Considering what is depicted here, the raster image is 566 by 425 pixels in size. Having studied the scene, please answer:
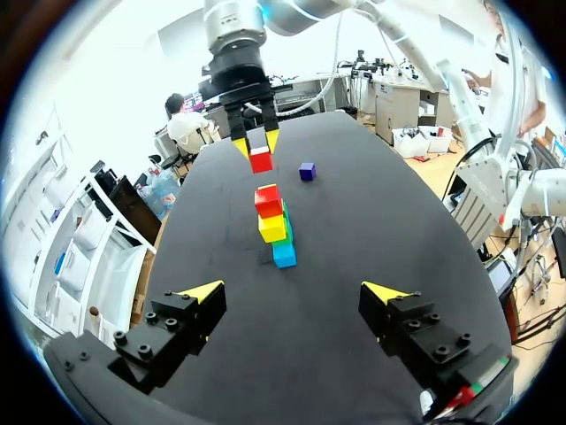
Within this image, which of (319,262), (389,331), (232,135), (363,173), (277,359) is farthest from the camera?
(363,173)

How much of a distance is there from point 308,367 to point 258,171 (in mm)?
290

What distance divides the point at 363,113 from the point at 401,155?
3.733 ft

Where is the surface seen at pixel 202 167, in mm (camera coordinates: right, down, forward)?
(-334, -182, 622)

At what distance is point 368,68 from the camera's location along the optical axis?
4.979ft

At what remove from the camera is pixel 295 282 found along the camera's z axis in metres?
0.275

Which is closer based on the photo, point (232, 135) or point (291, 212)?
point (232, 135)

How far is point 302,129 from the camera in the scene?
654mm

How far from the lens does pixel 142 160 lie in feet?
6.136

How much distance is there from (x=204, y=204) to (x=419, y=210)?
516 mm

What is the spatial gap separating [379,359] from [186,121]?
7.277 ft

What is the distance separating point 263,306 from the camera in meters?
0.257

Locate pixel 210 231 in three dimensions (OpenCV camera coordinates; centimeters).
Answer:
(-18.2, 3.3, 38.7)

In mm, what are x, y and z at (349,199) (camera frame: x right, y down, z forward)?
(120, -35, 371)

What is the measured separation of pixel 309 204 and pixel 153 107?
10.482 ft

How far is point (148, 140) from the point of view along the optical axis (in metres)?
1.954

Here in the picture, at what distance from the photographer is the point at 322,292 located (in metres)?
0.256

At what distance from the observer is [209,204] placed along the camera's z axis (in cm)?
45.6

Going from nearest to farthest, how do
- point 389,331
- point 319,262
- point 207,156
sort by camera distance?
point 389,331, point 319,262, point 207,156

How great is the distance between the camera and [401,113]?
155.4 cm

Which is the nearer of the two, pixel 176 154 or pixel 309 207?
pixel 309 207

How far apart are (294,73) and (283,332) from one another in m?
3.015

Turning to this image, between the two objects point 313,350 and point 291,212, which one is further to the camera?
point 291,212
